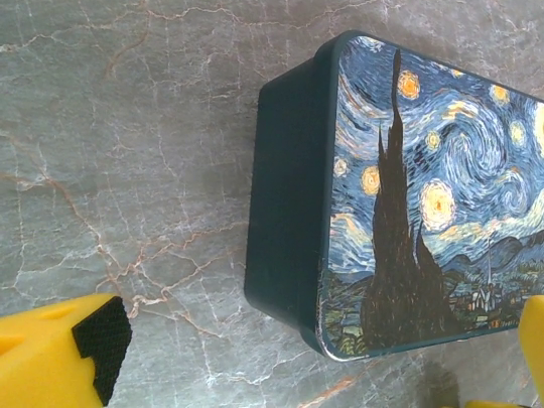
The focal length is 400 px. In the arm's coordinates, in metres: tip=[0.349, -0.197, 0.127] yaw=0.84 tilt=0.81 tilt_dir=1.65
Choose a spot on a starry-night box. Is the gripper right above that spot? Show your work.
Starry-night box: at (406, 222)
Going straight down, the gripper lands at: (183, 261)
Offset right in the image ≈ 0.070 m
Offset up in the image ≈ 0.017 m
Image right, in the arm's axes = (cos(yaw), sin(yaw)) = (cos(0.84), sin(0.84)) = (0.667, 0.745)
Image up, in the arm's axes = (-sin(yaw), cos(yaw)) = (-0.745, 0.667)
Move = offset right · image right + offset up · image up = 0.070 · (0.667, 0.745) + 0.017 · (-0.745, 0.667) = (0.034, 0.063) m
New position = tip + move = (0.349, -0.197) + (0.034, 0.063) = (0.383, -0.134) m
Length of the move = √(0.034² + 0.063²) = 0.072 m
Lined up (within 0.02 m)? 0.072 ≥ 0.02, so no
